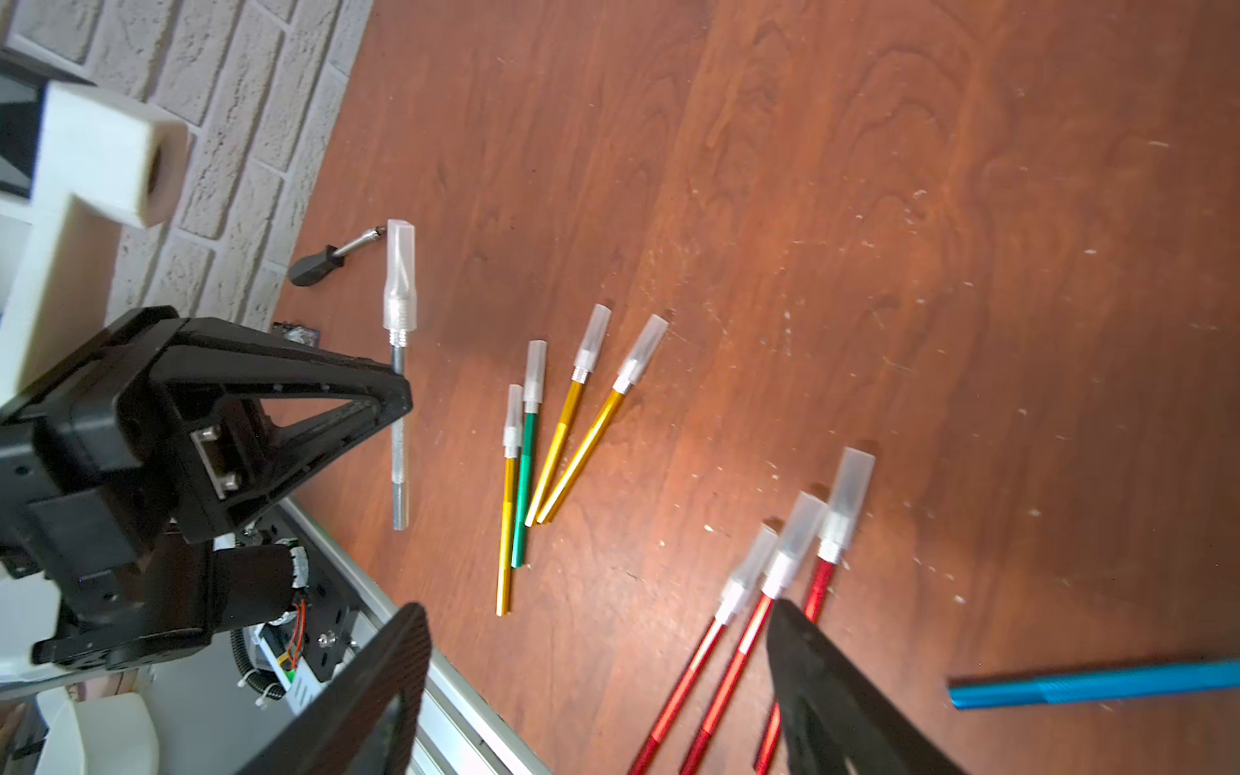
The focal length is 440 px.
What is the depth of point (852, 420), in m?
0.200
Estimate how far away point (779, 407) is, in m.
0.217
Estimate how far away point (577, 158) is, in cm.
32.0
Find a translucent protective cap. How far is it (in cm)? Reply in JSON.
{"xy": [635, 364], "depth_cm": 25.5}
